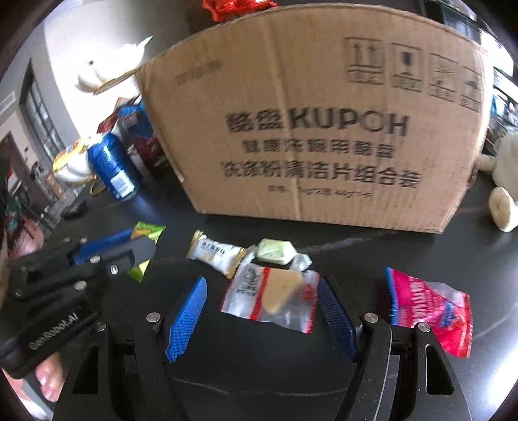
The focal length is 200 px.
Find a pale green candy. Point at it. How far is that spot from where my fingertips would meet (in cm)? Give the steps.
Where the fingertips would meet: pixel (263, 278), depth: about 12.9 cm
Pale green candy: pixel (277, 252), depth: about 14.4 cm
Ahead = object depth - fingertip depth = 14.4 - 12.9 = 1.5 cm
Right of the fingertips: about 1.0 cm
Down from the fingertips: about -1.5 cm
Straight-line distance = sqrt(ahead^2 + right^2 + down^2) = sqrt(1.5^2 + 1.0^2 + (-1.5)^2) = 2.3 cm
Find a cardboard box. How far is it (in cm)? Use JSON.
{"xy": [349, 114], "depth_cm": 8.4}
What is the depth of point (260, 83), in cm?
8.5
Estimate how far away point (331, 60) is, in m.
0.065
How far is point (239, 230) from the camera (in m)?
0.176
